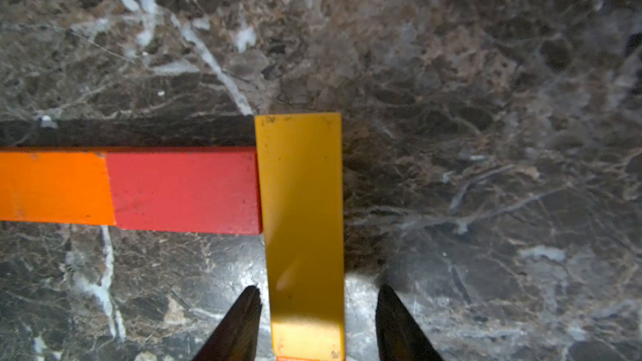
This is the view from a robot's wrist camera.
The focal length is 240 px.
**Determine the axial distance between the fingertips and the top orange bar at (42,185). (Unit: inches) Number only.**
0.8

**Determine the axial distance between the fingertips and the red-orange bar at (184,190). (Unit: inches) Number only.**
0.5

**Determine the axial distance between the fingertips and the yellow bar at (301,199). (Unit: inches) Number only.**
0.3

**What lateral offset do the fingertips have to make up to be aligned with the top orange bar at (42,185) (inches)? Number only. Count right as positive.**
-4.5

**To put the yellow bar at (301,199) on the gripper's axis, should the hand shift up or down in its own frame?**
up

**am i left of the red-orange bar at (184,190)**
no

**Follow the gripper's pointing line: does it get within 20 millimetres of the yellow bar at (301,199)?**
no

